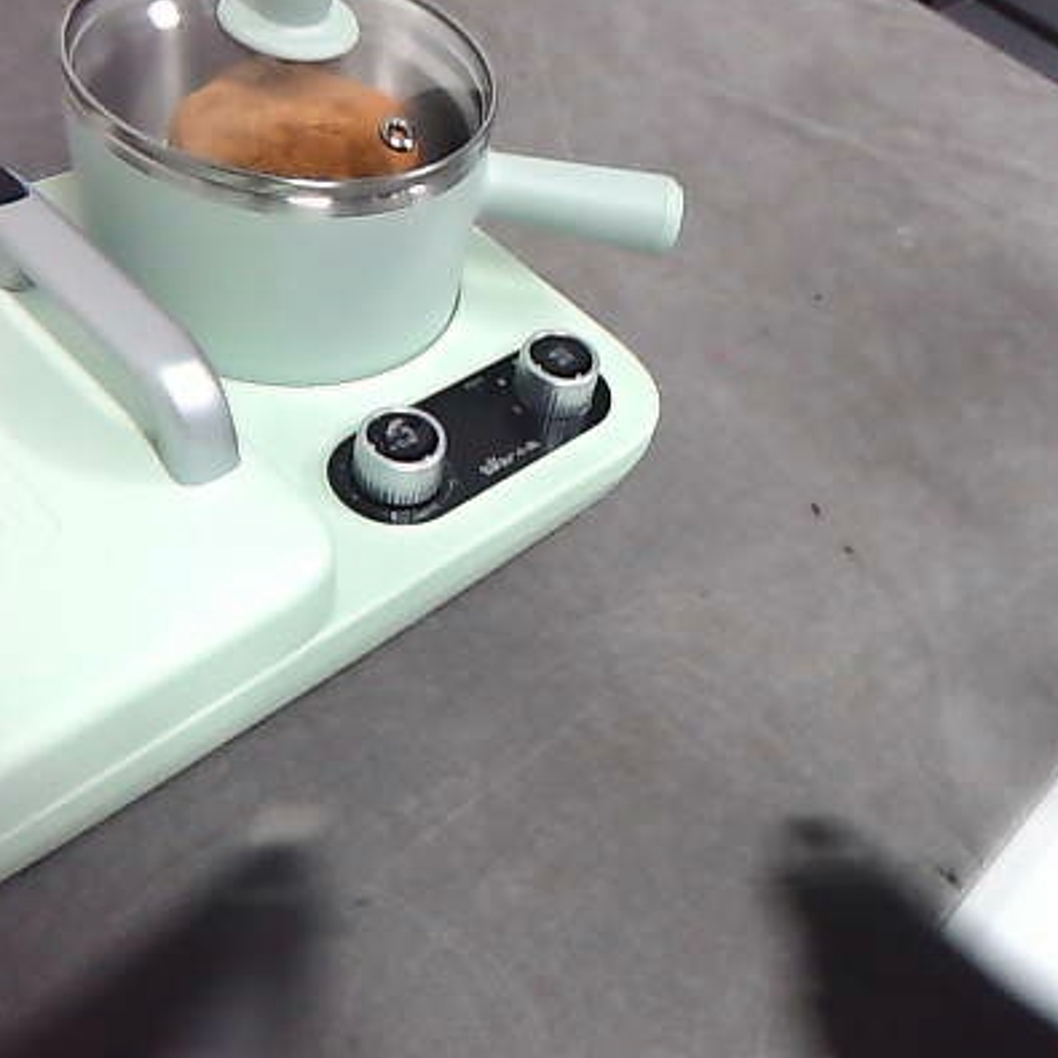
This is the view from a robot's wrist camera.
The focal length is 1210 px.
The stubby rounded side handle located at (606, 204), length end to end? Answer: 7.9 cm.
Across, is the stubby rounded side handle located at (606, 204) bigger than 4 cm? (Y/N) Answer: N.
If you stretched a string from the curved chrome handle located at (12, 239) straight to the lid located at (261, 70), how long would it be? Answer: 11.0 cm.
